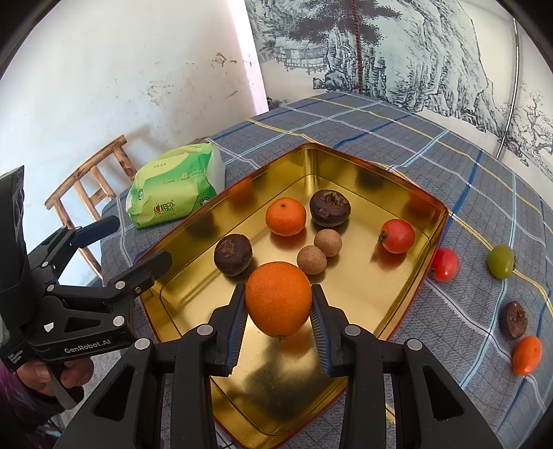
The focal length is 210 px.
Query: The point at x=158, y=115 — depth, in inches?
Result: Approximately 27.2 in.
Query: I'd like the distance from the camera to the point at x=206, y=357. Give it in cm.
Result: Approximately 6.5 cm.
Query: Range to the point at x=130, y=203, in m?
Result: Approximately 0.236 m.
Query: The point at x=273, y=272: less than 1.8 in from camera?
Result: No.
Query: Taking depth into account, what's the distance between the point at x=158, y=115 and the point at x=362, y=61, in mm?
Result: Approximately 806 mm.
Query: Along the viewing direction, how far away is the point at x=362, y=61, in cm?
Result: Approximately 46.7 cm.
